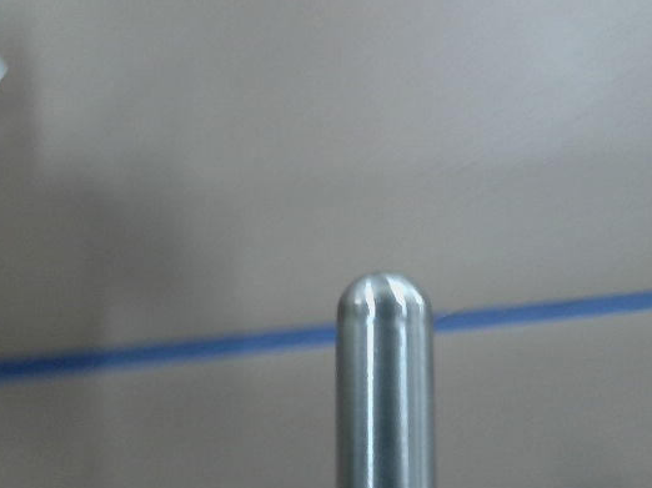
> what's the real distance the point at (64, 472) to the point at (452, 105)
26.5 centimeters
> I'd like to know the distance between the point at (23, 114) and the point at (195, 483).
20.5 centimeters
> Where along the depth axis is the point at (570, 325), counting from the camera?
29.0 centimeters
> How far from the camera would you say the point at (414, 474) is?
11.7 centimeters
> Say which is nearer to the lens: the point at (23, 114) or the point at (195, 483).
the point at (195, 483)
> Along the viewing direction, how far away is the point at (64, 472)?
25.6 centimeters
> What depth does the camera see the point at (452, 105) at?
32.3 centimeters
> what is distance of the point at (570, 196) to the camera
31.1 centimeters
